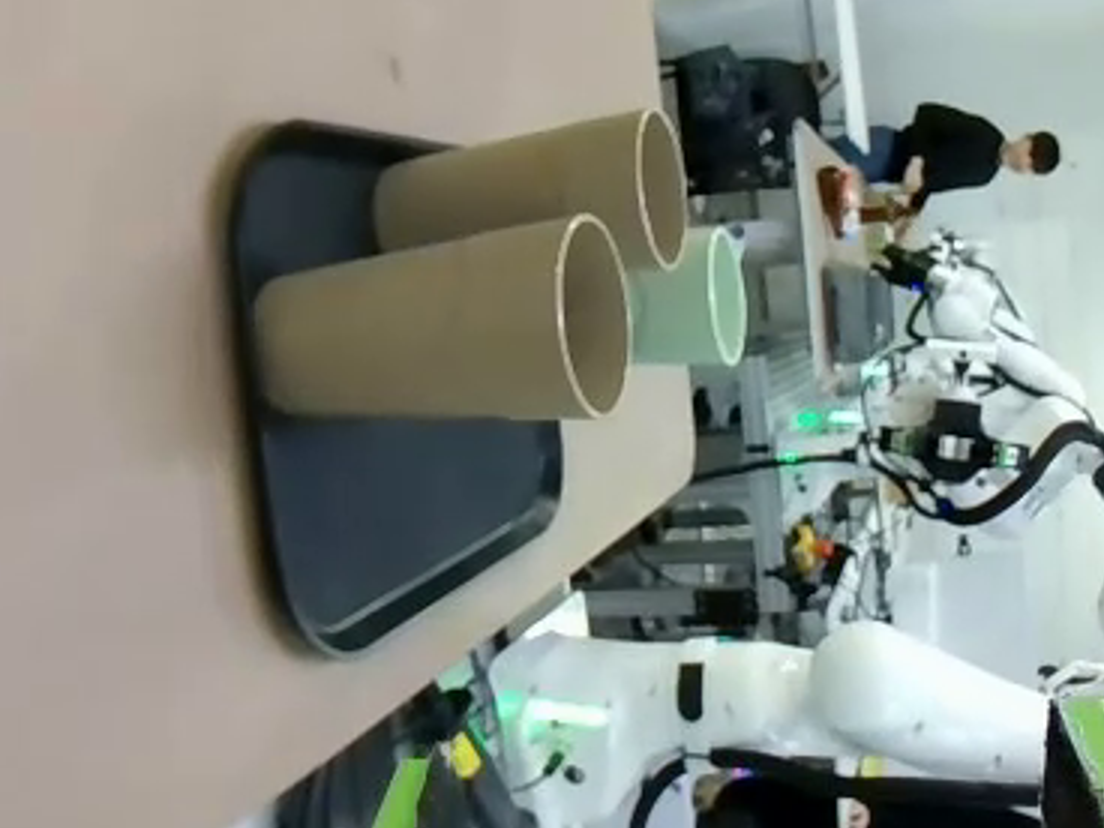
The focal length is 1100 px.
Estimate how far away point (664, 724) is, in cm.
98.4
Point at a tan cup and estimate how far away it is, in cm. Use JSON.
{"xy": [493, 325], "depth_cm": 42.6}
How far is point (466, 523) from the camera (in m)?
0.66
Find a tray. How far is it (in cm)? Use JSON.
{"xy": [379, 511], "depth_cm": 56.6}
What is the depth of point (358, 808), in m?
0.72
